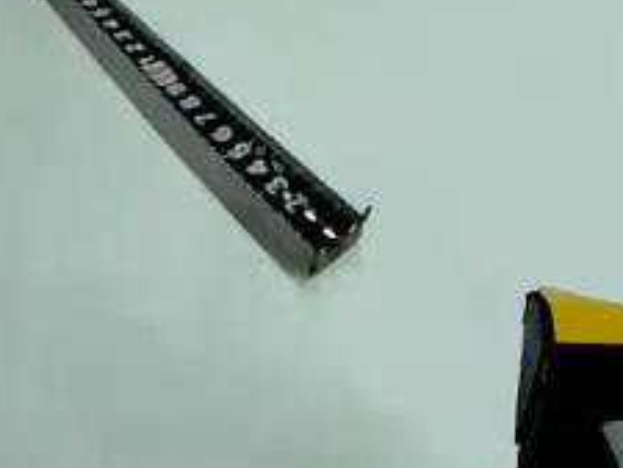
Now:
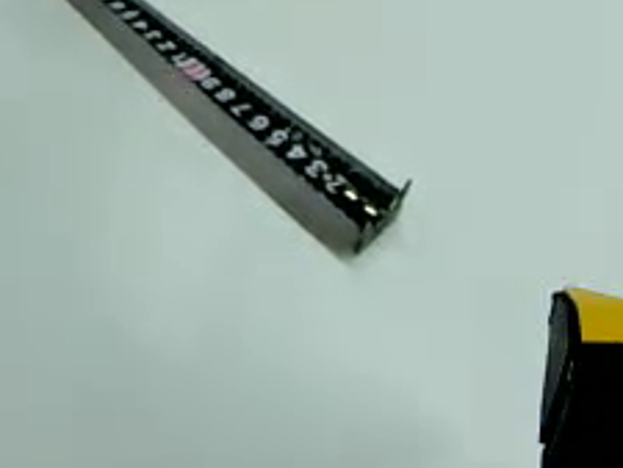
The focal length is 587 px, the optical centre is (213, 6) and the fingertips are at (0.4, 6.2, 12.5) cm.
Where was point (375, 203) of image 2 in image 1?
[334, 226]
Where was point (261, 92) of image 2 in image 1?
[227, 102]
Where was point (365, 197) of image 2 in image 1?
[325, 219]
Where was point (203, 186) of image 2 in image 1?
[166, 197]
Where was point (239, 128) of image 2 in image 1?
[201, 139]
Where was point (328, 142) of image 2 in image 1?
[290, 159]
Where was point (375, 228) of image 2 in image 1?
[331, 253]
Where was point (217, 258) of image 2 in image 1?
[171, 272]
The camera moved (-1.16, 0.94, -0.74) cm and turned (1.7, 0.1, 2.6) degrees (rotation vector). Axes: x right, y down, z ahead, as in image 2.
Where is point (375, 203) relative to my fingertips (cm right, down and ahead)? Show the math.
In image 1: (334, 226)
Lens distortion: significant, but it mostly cancels in the depth
Corrected for the turn = (334, 226) rotated by (-1.7, -0.1, -2.6) degrees = (345, 240)
Parallax in y = 240 - 203 = 37 px
Pixels from centre = 240 - 6 = 234 px
Depth = (focal length * move down - pixels from centre * move ahead) / parallax = (587 * 0.94 - 234 * (-0.74)) / 37 = (551.78 - (-173.16)) / 37 = 724.94 / 37 = 19.6 cm
Right of the camera ≈ 5.8 cm
Down from the camera ≈ 7.0 cm
Offset = (right, down, depth) - fingertips = (5.8, 7.0, 19.6) - (0.4, 6.2, 12.5) = (5.4, 0.8, 7.1) cm
If I closed now, would that point be between the fingertips? no
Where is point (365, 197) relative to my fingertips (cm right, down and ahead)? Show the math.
In image 1: (325, 219)
Lens distortion: significant, but it mostly cancels in the depth
Corrected for the turn = (325, 219) rotated by (-1.7, -0.1, -2.6) degrees = (335, 233)
Parallax in y = 233 - 197 = 36 px
Pixels from centre = 233 - 6 = 227 px
Depth = (focal length * move down - pixels from centre * move ahead) / parallax = (587 * 0.94 - 227 * (-0.74)) / 36 = (551.78 - (-167.98)) / 36 = 719.76 / 36 = 20.0 cm
Right of the camera ≈ 5.5 cm
Down from the camera ≈ 6.9 cm
Offset = (right, down, depth) - fingertips = (5.5, 6.9, 20.0) - (0.4, 6.2, 12.5) = (5.1, 0.7, 7.5) cm
If I closed now, would that point be between the fingertips? no
